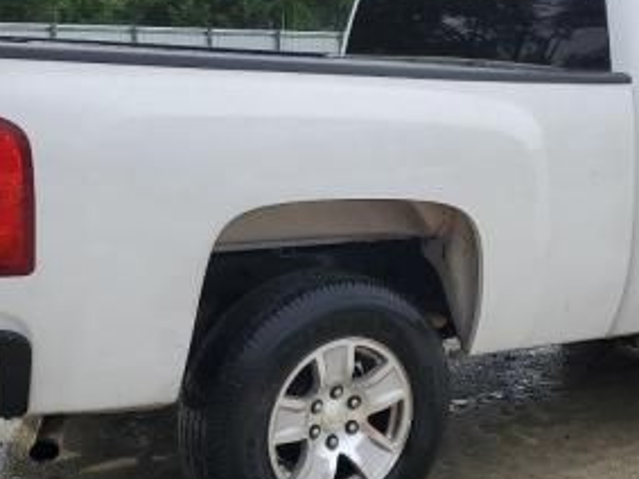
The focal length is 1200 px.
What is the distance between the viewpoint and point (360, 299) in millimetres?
3573

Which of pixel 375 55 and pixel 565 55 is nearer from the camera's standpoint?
pixel 565 55

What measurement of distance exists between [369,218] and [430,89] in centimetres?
48

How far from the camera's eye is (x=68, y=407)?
10.5 ft

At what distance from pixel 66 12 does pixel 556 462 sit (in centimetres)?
3705

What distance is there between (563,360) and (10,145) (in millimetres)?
3580

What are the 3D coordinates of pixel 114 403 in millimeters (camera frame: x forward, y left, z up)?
(3248, 540, -433)

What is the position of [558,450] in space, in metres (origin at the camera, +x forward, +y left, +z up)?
(4.63, -0.93, -0.82)

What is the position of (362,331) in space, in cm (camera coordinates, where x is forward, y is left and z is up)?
(358, -13, -27)

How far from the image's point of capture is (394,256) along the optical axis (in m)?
4.15

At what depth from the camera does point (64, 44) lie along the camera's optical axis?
3.38 metres

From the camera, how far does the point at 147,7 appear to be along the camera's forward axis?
3500cm

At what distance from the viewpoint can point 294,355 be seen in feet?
11.4

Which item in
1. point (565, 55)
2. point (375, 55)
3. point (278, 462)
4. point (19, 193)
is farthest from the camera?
point (375, 55)

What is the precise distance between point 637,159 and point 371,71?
1.10m

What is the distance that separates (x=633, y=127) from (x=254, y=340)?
5.13 ft

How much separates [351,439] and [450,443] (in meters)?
1.14

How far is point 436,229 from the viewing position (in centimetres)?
391

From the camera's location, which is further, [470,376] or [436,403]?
[470,376]

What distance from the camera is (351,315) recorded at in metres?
3.55

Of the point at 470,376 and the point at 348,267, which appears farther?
the point at 470,376

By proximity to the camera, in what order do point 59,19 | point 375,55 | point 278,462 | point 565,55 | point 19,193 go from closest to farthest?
1. point 19,193
2. point 278,462
3. point 565,55
4. point 375,55
5. point 59,19

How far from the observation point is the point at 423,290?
424 cm
